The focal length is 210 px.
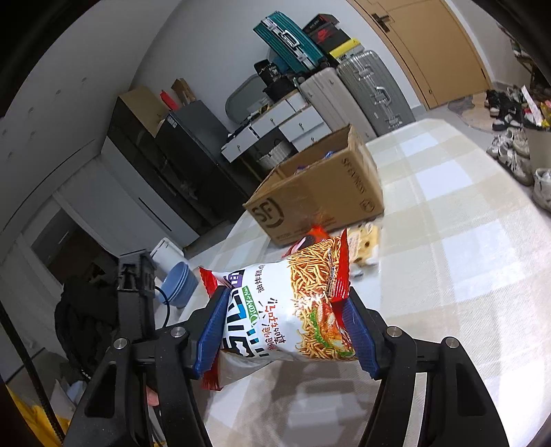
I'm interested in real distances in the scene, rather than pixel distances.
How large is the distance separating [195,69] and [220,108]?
67.4 centimetres

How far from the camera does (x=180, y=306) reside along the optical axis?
2.237ft

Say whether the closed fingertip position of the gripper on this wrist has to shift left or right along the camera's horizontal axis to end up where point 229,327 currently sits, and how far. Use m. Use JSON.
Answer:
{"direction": "left", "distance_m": 0.028}

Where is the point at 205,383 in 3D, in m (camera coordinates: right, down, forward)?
(-0.040, 0.074, 0.083)

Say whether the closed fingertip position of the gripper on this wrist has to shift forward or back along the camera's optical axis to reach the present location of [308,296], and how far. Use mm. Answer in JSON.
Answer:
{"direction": "back", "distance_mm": 36}

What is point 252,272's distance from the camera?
0.109m

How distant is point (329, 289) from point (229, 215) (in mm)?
2778

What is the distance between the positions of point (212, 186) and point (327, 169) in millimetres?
2423

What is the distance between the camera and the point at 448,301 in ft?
0.461

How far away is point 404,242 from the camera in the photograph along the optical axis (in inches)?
8.90

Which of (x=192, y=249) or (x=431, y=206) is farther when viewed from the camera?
(x=192, y=249)

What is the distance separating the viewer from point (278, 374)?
0.671 ft

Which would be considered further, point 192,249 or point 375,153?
point 192,249

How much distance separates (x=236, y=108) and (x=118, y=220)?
2800 mm

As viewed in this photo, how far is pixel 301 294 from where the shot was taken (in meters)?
0.095

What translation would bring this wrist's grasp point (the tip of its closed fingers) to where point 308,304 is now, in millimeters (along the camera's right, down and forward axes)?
(10, -6, -37)

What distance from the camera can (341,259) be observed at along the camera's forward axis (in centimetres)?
10.1

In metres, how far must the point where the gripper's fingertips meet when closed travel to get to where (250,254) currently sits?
0.371

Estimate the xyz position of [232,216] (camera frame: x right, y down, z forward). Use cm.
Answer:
(-68.9, -28.5, 274.2)

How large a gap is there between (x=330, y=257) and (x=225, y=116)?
272.3 cm

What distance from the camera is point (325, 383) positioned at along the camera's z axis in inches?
6.48

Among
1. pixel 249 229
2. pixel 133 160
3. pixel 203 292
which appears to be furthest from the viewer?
pixel 133 160

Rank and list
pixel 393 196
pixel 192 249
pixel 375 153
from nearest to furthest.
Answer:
pixel 393 196 < pixel 375 153 < pixel 192 249

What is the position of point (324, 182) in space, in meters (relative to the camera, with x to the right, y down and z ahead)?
(0.054, -0.074, 0.273)

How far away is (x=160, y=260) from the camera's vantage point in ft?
3.396

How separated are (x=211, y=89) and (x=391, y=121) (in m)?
2.067
